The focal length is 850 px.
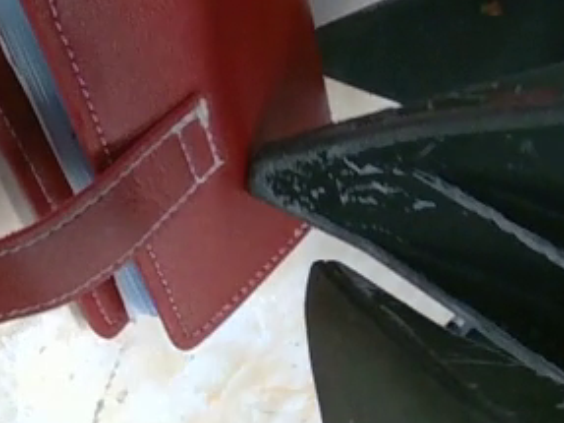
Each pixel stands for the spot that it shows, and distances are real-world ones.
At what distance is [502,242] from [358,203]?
1.09 inches

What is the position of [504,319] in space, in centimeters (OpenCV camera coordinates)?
(4.2, 2.1, 18.2)

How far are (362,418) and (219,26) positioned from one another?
0.080 meters

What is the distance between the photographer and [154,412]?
24.2 centimetres

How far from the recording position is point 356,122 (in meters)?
0.174

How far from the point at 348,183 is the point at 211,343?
0.289ft

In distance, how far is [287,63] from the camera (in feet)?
0.620

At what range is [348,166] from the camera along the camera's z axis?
0.177 meters

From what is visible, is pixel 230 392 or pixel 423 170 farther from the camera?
pixel 230 392

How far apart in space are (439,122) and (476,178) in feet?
0.046

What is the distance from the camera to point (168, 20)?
156 mm

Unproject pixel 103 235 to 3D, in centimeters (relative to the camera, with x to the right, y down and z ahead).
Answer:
(-3.5, 0.5, 16.2)

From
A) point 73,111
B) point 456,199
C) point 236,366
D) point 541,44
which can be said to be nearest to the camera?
point 73,111

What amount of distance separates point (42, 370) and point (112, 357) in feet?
0.075

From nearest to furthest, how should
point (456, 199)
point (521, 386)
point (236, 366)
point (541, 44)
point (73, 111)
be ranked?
1. point (521, 386)
2. point (73, 111)
3. point (456, 199)
4. point (541, 44)
5. point (236, 366)

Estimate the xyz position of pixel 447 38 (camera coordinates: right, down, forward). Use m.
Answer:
(0.038, -0.042, 0.215)

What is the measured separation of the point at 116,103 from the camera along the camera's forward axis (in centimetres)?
15.5

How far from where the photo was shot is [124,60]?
152mm

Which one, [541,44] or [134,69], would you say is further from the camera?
[541,44]

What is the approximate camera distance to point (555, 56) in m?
0.212

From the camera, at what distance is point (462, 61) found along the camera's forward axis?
8.61 inches

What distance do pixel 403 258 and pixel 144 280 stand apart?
0.054 metres

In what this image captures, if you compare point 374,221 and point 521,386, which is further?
point 374,221
